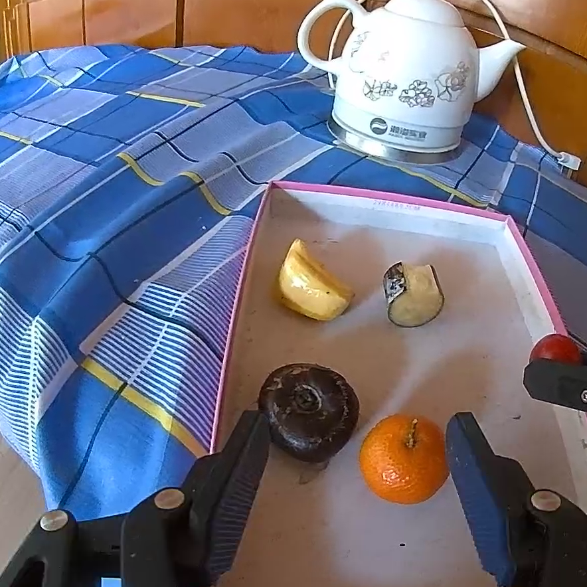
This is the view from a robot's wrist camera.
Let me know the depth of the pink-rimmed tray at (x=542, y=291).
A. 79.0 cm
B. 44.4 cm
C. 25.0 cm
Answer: C
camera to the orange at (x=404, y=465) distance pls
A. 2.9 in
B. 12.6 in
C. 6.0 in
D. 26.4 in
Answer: C
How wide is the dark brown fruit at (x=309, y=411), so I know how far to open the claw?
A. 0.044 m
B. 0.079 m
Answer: A
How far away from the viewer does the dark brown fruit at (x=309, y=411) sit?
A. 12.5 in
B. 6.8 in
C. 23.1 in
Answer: B
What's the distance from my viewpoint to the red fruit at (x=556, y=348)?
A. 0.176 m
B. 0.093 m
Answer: A
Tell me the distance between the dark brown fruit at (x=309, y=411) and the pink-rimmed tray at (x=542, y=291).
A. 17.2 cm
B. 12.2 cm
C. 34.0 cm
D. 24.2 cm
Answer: A
